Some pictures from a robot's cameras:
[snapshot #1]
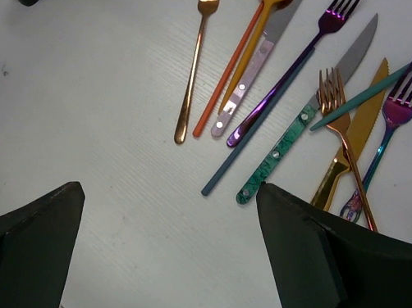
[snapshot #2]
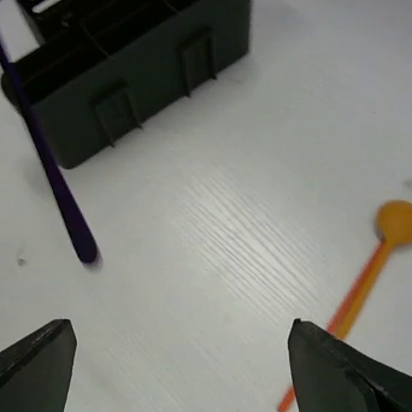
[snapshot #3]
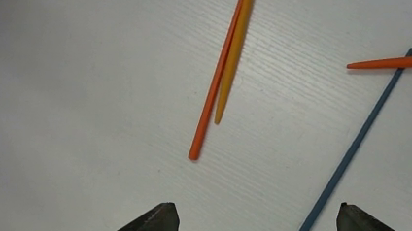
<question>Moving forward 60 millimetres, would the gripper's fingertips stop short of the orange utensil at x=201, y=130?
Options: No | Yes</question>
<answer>Yes</answer>
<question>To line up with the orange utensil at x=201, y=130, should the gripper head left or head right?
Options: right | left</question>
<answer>left</answer>
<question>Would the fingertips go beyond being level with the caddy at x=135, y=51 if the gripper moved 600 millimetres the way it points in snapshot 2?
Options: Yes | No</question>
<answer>Yes</answer>
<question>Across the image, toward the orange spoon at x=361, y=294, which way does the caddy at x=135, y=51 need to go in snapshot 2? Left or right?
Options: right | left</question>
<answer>right</answer>
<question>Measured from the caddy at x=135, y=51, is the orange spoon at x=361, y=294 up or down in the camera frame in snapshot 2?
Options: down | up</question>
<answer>down</answer>
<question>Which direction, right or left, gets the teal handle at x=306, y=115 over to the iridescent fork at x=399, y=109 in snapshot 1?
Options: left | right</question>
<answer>right</answer>
